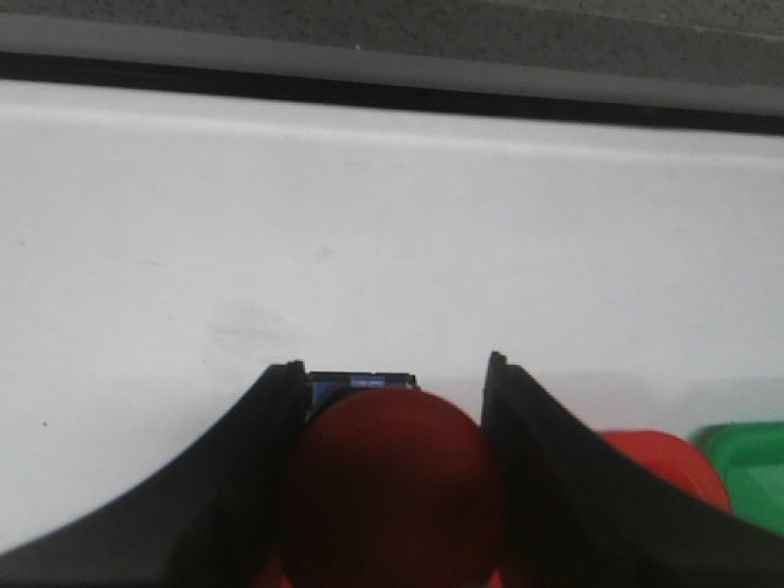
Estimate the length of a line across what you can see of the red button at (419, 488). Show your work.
Physical span ≈ 3.6 cm
Endpoints: (282, 488), (501, 488)
Span in the image = 501 - 282 = 219 px
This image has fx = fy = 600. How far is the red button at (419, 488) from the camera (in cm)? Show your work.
Depth = focal length × physical span / span in the image = 600 × 3.6 / 219 = 9.9 cm
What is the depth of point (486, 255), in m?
0.325
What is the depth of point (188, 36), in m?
0.269
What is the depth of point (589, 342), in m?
0.322
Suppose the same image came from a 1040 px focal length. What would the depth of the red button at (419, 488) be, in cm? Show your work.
Depth = focal length × physical span / span in the image = 1040 × 3.6 / 219 = 17.1 cm
